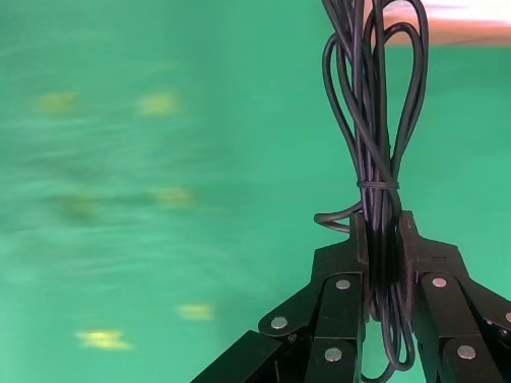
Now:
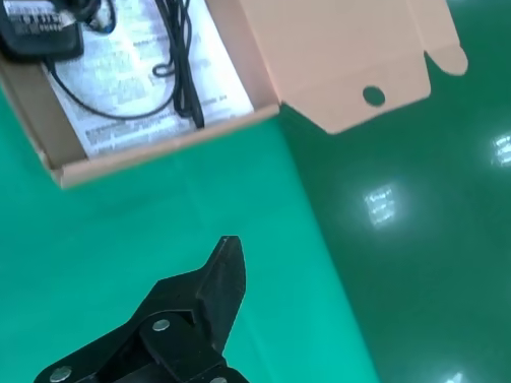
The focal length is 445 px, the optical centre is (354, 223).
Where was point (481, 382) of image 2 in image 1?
out of view
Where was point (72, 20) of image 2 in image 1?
out of view
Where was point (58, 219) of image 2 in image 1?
[316, 85]
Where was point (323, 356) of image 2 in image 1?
hidden
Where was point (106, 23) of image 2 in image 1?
out of view
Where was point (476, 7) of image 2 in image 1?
out of view
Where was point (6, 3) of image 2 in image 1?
out of view
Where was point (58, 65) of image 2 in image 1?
out of view
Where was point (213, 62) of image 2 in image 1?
out of view
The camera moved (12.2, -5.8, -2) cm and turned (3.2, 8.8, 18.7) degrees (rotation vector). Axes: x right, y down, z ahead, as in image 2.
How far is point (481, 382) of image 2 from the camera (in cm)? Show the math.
In image 1: out of view, so can't triangulate
Depth ≈ 50.7 cm
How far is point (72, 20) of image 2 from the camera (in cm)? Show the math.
In image 1: out of view, so can't triangulate
Depth ≈ 34.5 cm
